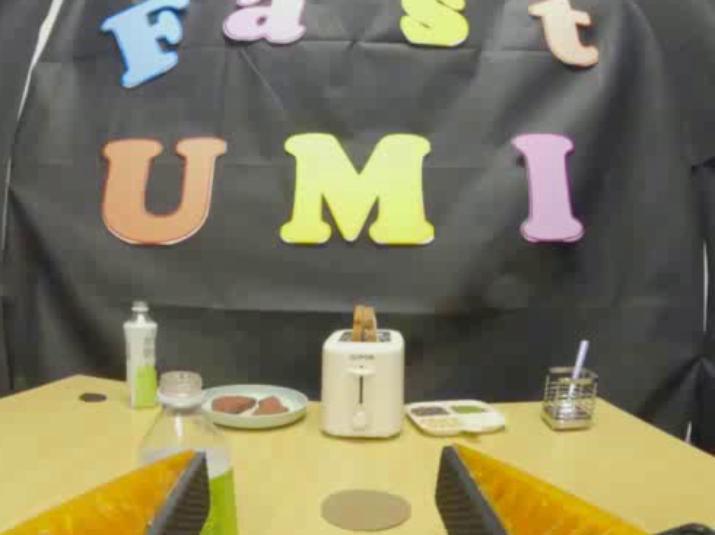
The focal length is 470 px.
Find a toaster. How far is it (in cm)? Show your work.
Location: (362, 382)
Edge pixels: (321, 384), (403, 384)
Apparent size = 403 - 321 = 82 px
Real size ≈ 12.0 cm
Distance = focal length × real size / apparent size = 470 × 12.0 / 82 = 68.8 cm
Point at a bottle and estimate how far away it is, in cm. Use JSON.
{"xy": [219, 526], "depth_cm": 24.3}
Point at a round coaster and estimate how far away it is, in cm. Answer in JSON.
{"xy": [365, 509], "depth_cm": 41.5}
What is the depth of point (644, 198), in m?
0.948
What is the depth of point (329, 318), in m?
0.965
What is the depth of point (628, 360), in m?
0.922
